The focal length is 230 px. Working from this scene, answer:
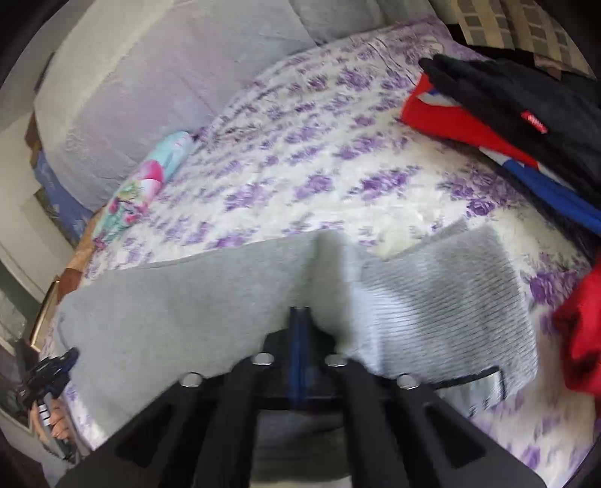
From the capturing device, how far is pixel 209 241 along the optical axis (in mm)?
253

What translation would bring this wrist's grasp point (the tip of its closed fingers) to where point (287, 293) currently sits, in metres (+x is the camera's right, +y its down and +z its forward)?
(-0.010, -0.014, 0.011)

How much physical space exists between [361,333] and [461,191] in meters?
0.129

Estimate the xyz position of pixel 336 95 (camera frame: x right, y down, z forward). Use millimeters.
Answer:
(80, -381, 448)

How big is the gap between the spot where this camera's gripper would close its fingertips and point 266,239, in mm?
99

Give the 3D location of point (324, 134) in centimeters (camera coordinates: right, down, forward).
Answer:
(3.5, -19.1, 32.6)

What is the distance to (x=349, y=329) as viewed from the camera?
9.4 cm

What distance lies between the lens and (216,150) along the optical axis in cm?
63.5

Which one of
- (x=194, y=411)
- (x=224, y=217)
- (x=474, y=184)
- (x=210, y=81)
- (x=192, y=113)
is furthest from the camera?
(x=192, y=113)

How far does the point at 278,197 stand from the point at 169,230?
9.77 inches

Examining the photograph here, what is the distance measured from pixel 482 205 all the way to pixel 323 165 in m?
0.182

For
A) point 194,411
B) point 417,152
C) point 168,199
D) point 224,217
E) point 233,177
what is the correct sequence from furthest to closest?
point 168,199
point 233,177
point 224,217
point 417,152
point 194,411

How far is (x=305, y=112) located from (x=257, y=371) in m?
0.548

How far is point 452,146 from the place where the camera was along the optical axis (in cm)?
17.5

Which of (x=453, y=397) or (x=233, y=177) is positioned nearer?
(x=453, y=397)

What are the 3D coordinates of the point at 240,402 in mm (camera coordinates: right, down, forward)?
(-18, 43, 56)

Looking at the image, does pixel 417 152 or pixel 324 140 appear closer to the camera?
pixel 417 152

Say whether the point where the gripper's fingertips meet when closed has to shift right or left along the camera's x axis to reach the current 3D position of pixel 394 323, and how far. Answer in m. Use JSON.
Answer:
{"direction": "right", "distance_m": 0.042}

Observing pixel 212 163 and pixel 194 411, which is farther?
pixel 212 163

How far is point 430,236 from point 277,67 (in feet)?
2.403

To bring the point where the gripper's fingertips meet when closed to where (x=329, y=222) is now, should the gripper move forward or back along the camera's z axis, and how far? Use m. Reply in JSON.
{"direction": "forward", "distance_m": 0.051}

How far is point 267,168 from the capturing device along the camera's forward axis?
332 millimetres

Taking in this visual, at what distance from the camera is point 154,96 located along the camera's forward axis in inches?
24.01

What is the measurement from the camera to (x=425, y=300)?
0.099 metres

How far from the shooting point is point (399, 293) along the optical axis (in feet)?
0.349

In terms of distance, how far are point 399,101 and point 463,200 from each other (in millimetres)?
289

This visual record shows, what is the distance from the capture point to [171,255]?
0.945 ft
